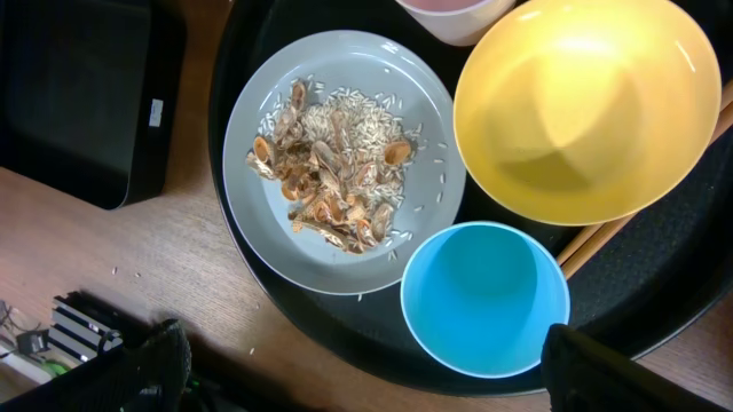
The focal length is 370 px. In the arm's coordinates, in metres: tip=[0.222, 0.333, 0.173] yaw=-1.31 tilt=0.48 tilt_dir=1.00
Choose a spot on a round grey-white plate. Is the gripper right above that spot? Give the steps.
Round grey-white plate: at (244, 189)
Spot straight below the gripper: (448, 237)
Gap right in the picture ~ -0.162 m
Gap up in the picture ~ 0.031 m
Picture right, in the arm's axes = (cos(yaw), sin(yaw)) = (cos(-1.31), sin(-1.31)) = (0.258, -0.966)
Picture up, in the arm's axes = (-sin(yaw), cos(yaw)) = (0.966, 0.258)
Move = gap right * picture right + gap up * picture up = -0.162 * (0.258, -0.966) + 0.031 * (0.966, 0.258) = (-0.012, 0.164) m
Goal = tip + move = (0.222, 0.333) + (-0.012, 0.164) = (0.210, 0.497) m
Length of the move = sqrt((-0.012)**2 + 0.164**2) = 0.164 m
Lined up (within 0.02 m)? 0.164 >= 0.02, so no
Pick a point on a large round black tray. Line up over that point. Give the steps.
Large round black tray: at (663, 262)
Spot straight below the gripper: (448, 237)
Gap right in the picture ~ 0.127 m
Gap up in the picture ~ -0.008 m
Picture right, in the arm's axes = (cos(yaw), sin(yaw)) = (cos(-1.31), sin(-1.31)) = (0.258, -0.966)
Picture up, in the arm's axes = (-sin(yaw), cos(yaw)) = (0.966, 0.258)
Move = gap right * picture right + gap up * picture up = 0.127 * (0.258, -0.966) + (-0.008) * (0.966, 0.258) = (0.025, -0.125) m
Goal = tip + move = (0.222, 0.333) + (0.025, -0.125) = (0.247, 0.208) m
Length of the move = sqrt(0.025**2 + (-0.125)**2) = 0.127 m
Lined up before the move (within 0.02 m)? 0.127 >= 0.02, so no
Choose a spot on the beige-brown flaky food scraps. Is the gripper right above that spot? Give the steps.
Beige-brown flaky food scraps: at (326, 183)
Spot straight below the gripper: (448, 237)
Gap right in the picture ~ -0.085 m
Gap up in the picture ~ 0.036 m
Picture right, in the arm's axes = (cos(yaw), sin(yaw)) = (cos(-1.31), sin(-1.31)) = (0.258, -0.966)
Picture up, in the arm's axes = (-sin(yaw), cos(yaw)) = (0.966, 0.258)
Move = gap right * picture right + gap up * picture up = -0.085 * (0.258, -0.966) + 0.036 * (0.966, 0.258) = (0.013, 0.091) m
Goal = tip + move = (0.222, 0.333) + (0.013, 0.091) = (0.235, 0.424) m
Length of the move = sqrt(0.013**2 + 0.091**2) = 0.092 m
Lined up (within 0.02 m)? 0.092 >= 0.02, so no
